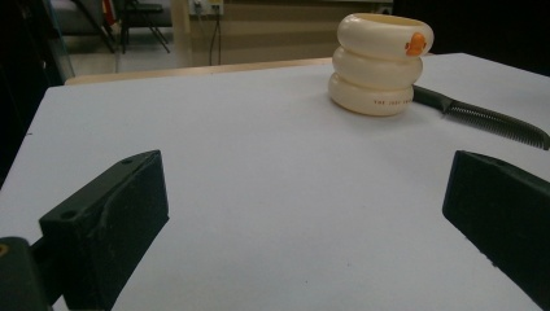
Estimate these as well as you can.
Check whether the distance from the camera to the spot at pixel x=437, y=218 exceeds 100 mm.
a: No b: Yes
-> b: Yes
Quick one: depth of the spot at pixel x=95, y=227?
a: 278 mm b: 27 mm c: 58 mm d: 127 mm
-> c: 58 mm
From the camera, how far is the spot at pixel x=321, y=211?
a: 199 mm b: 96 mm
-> a: 199 mm
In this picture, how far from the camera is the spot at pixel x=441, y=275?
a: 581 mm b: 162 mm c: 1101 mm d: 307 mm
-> b: 162 mm
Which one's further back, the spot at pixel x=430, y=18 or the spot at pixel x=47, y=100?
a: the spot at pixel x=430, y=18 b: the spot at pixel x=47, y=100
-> a: the spot at pixel x=430, y=18
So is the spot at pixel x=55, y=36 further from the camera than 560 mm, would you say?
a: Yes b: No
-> a: Yes
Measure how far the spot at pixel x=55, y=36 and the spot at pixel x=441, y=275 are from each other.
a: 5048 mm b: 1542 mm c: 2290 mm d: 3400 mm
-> b: 1542 mm
